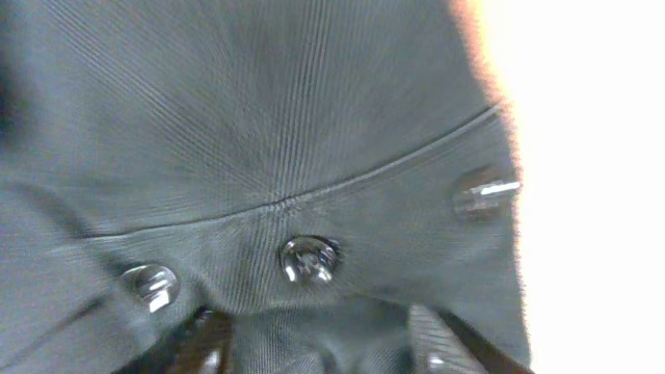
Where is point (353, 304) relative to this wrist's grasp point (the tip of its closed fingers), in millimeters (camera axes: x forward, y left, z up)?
(52, -11, -17)

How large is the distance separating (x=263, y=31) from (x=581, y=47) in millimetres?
112

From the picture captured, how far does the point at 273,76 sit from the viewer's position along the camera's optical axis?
0.130m

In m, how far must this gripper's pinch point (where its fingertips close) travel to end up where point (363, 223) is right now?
0.050

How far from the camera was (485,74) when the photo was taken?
0.121 m

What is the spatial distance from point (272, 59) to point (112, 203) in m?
0.099

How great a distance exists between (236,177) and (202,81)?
0.040m

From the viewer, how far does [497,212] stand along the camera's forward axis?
12.7cm

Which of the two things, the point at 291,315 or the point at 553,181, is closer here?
the point at 553,181

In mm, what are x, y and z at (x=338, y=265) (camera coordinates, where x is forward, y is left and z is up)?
(143, -4, -34)

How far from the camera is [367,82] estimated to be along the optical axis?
127mm

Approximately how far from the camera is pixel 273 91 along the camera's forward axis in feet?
0.431

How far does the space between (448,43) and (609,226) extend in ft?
0.293

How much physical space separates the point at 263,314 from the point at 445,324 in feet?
0.330

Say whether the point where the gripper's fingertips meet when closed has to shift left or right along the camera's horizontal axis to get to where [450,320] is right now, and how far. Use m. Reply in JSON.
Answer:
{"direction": "right", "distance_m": 0.027}

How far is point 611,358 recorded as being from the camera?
0.427 ft

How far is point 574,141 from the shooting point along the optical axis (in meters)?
0.119

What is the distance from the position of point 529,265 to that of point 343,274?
0.073 meters

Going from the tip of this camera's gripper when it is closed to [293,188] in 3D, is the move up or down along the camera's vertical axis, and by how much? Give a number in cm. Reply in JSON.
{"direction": "up", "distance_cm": 3.4}

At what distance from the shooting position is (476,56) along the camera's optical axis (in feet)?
0.394

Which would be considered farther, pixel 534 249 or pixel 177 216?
pixel 177 216

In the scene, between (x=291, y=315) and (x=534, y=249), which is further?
(x=291, y=315)

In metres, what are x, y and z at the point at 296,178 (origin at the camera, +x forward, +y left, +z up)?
(0.138, 0.013, 0.003)

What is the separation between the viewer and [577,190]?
0.122 metres

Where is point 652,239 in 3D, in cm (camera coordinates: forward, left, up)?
(12.0, -11.6, -1.9)
